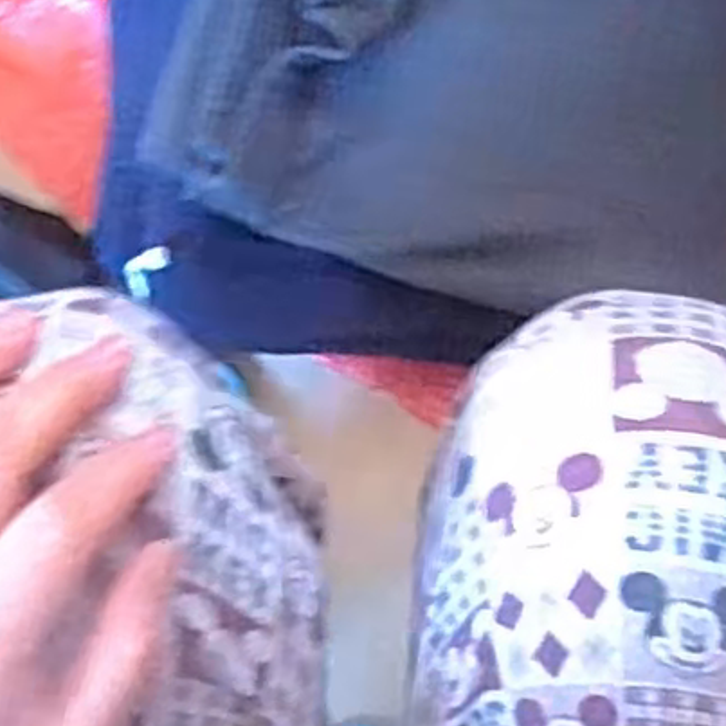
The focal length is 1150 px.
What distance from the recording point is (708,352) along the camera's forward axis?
32.3 cm

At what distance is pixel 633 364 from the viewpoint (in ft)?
1.048

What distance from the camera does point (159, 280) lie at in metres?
0.650

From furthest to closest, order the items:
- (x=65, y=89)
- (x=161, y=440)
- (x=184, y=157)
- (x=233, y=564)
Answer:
(x=65, y=89) → (x=184, y=157) → (x=233, y=564) → (x=161, y=440)

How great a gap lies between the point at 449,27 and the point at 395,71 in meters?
0.040

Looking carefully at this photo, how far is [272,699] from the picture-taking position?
36.1 centimetres

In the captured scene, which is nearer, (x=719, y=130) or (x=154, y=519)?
(x=154, y=519)

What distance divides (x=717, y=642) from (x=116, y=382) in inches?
7.04

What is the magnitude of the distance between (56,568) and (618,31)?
0.484m

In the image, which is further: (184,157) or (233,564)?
(184,157)

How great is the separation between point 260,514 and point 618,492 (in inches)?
4.33

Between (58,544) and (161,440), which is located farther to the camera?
(161,440)

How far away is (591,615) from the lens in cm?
31.9

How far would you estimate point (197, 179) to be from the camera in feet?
2.019

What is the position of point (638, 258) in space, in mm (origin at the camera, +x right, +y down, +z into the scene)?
(152, -58, 628)

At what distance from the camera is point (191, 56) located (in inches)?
24.26

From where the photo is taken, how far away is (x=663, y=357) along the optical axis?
0.321 m

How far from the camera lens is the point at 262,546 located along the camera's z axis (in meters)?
0.352

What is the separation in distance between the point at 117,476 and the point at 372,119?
1.270ft

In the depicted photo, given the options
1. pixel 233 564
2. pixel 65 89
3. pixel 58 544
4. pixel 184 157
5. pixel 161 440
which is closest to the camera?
pixel 58 544

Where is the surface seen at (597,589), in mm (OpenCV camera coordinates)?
(65, 63, 318)

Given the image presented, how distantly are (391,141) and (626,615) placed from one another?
1.239 ft

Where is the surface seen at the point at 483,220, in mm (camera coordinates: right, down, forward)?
(67, -79, 638)
